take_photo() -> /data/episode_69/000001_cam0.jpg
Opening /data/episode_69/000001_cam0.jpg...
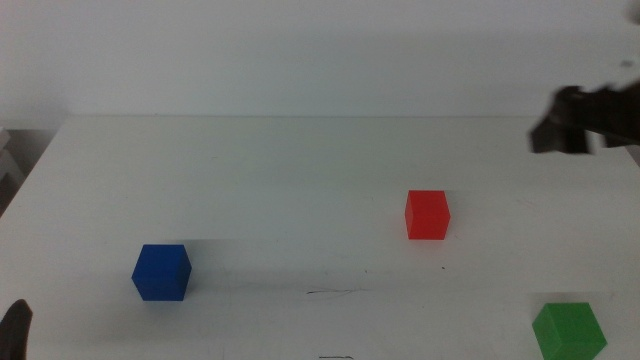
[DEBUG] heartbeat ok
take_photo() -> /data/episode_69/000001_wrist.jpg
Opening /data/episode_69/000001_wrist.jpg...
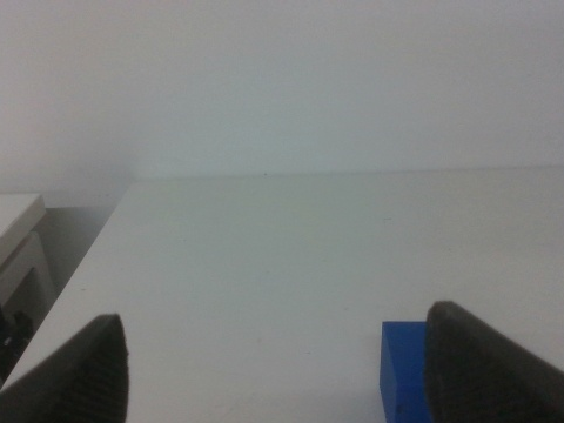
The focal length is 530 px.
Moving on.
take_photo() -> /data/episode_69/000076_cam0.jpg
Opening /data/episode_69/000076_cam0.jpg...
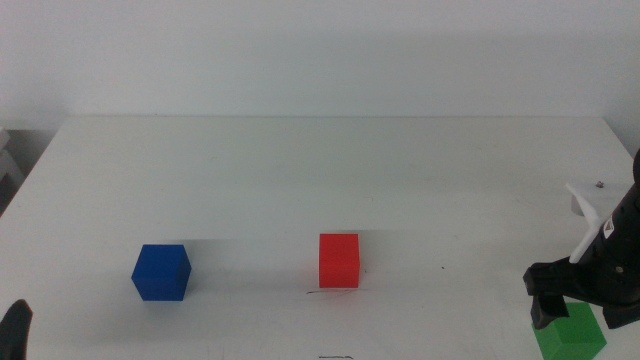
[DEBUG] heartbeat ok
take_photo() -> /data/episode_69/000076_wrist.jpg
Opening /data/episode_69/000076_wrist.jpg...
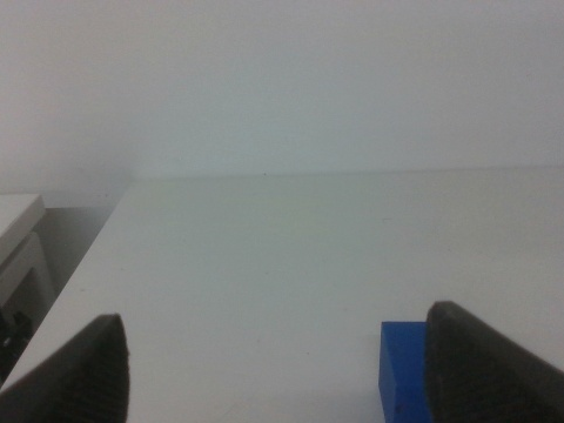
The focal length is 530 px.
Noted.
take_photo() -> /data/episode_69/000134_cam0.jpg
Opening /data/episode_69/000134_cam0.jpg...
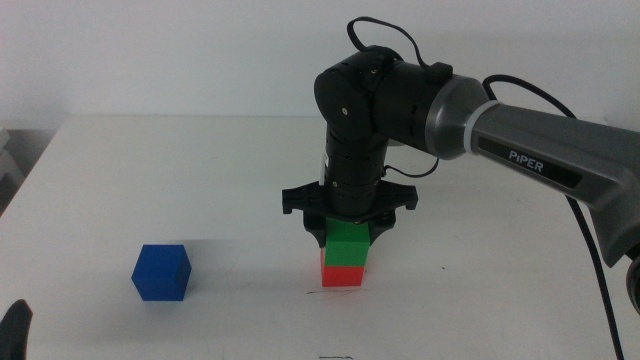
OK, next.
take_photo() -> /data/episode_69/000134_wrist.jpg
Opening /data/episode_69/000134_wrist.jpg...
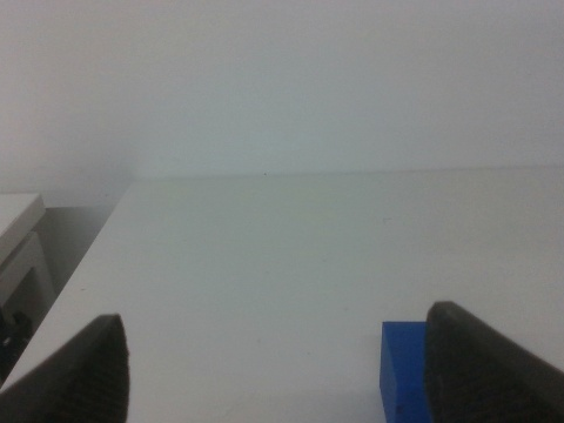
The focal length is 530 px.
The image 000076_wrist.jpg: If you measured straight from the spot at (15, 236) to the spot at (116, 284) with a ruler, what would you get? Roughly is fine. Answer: 198 mm
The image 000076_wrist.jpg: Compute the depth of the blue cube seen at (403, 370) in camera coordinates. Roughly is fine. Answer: 274 mm
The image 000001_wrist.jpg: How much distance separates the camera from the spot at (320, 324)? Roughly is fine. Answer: 390 mm
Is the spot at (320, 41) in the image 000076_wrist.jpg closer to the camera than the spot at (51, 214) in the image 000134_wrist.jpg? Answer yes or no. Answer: yes
